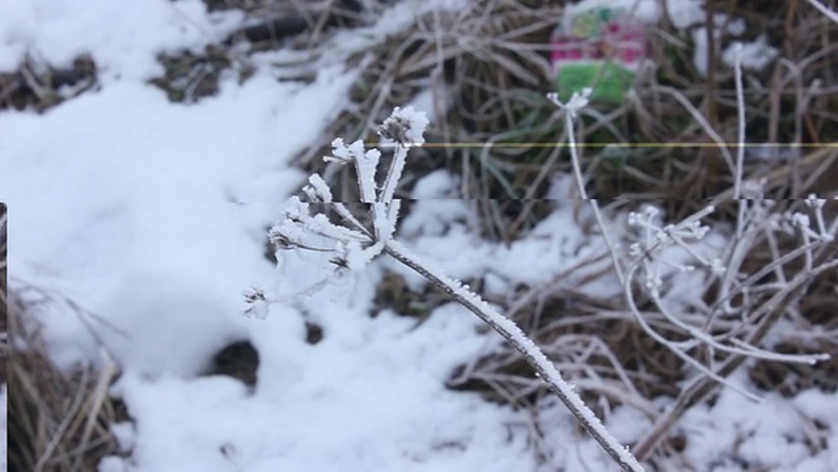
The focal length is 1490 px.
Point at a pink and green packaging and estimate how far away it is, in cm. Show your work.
Pixel: (597, 53)
Edges: (555, 87), (635, 21)
Apparent span = √((635 − 555)² + (87 − 21)²) = 104 px
Actual span ≈ 13.0 cm
Depth = focal length × actual span ÷ apparent span = 1490 × 13.0 ÷ 104 = 186.2 cm
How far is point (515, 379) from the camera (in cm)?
177.9
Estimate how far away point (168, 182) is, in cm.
179.4
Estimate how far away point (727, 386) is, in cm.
176.5
